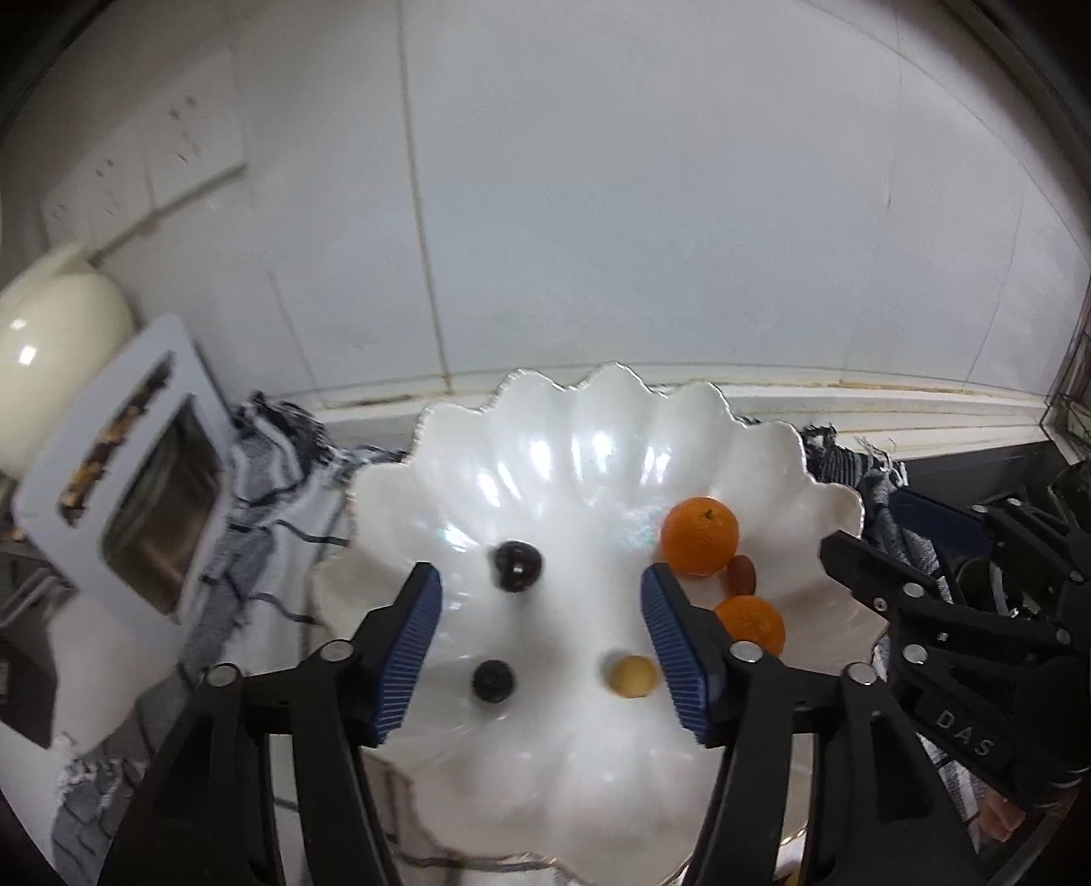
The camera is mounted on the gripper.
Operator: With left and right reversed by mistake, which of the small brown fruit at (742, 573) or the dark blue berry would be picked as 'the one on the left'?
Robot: the small brown fruit
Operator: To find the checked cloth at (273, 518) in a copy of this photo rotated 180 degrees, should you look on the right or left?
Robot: right
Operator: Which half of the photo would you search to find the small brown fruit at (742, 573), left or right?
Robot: right
